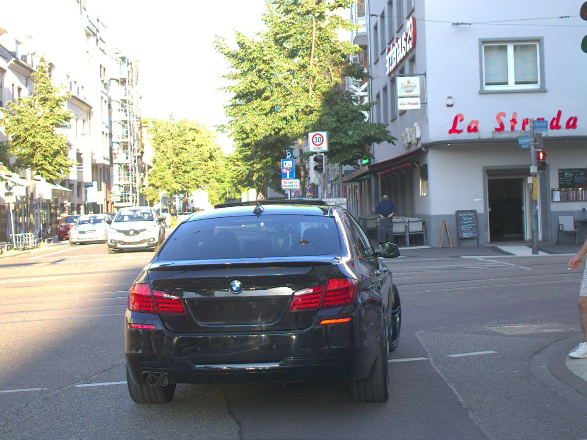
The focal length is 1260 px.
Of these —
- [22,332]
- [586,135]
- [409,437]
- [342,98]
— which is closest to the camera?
[409,437]

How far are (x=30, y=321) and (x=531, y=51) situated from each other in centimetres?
2656

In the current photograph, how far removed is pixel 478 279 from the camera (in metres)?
21.8

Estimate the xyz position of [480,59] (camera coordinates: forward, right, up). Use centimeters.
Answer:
(3898, 577, 495)

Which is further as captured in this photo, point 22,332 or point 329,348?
point 22,332

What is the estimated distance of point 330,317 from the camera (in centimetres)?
805

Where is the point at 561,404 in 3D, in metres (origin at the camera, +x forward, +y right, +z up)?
(9.02, 1.92, -1.31)

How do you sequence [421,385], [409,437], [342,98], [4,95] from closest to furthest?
[409,437] → [421,385] → [342,98] → [4,95]

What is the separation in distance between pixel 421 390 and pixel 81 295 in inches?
458

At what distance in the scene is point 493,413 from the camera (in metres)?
8.78

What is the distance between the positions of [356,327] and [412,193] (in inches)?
1568

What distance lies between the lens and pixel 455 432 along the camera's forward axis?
26.6ft

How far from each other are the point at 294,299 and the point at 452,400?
72.4 inches

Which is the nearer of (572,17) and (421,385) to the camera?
(421,385)

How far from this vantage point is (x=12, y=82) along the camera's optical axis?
2771 inches

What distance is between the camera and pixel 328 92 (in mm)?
42390

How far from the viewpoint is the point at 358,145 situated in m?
41.9

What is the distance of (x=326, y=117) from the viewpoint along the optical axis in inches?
1635

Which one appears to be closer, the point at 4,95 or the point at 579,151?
the point at 579,151

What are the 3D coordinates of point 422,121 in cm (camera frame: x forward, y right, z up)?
(4397, 449, 342)

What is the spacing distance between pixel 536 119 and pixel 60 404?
29763mm

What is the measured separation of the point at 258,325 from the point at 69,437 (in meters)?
1.44

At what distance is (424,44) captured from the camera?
1630 inches
